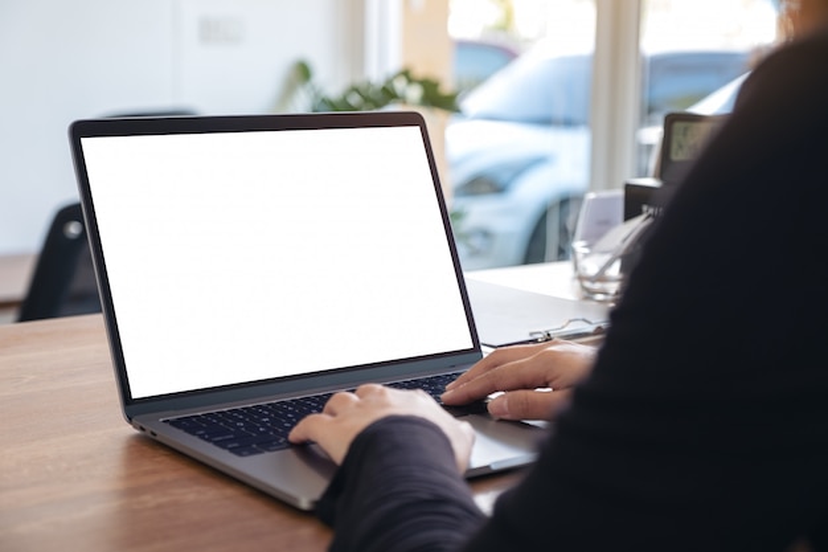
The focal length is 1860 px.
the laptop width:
0.30 metres
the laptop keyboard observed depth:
1.37 metres
